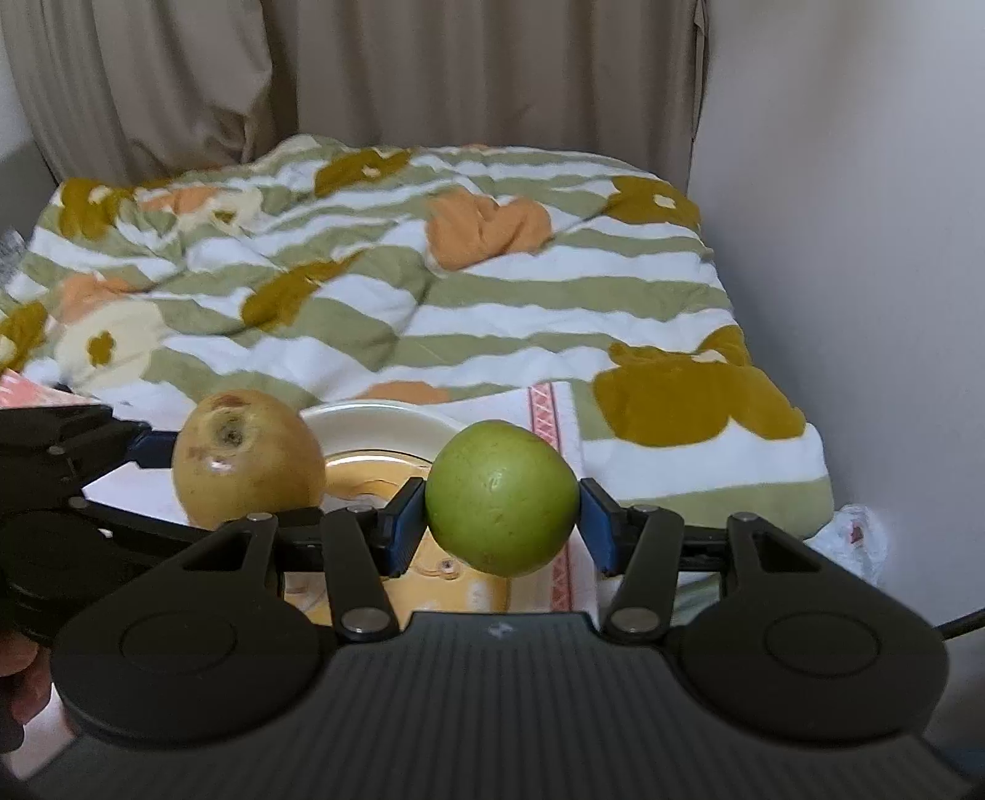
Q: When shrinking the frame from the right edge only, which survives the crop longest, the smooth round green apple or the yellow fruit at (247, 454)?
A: the yellow fruit
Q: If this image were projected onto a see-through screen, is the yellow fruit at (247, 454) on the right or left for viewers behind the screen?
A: right
